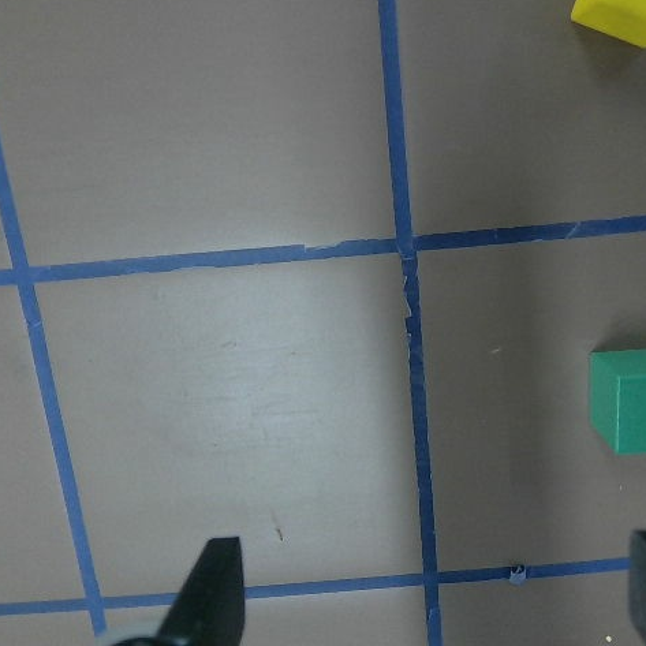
<question>For the next grasp on the green block seen at (643, 389), shift left or shift right? Reply in plain English.</question>
<answer>Right, that's it.</answer>
<question>Does the TCP fall short of the green block seen at (643, 389) after 0.12 m along its heading? True or false?</question>
<answer>True.</answer>
